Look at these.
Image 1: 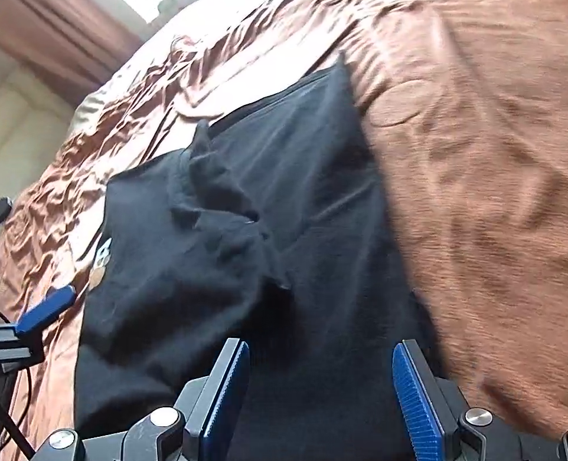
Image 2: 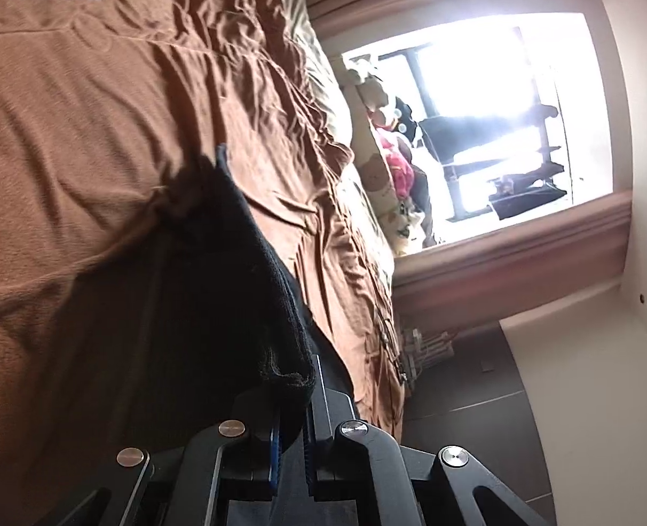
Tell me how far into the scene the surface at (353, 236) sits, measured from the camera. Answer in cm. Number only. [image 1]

20.9

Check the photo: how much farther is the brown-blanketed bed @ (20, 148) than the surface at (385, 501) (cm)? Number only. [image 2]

7.1

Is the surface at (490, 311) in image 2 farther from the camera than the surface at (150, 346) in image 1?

yes

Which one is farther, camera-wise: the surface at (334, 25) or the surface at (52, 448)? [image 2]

surface at (334, 25)

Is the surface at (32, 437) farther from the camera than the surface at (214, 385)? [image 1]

yes

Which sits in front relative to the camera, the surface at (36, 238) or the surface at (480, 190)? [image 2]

surface at (36, 238)

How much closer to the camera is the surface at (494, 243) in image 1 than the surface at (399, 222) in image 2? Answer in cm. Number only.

168.4

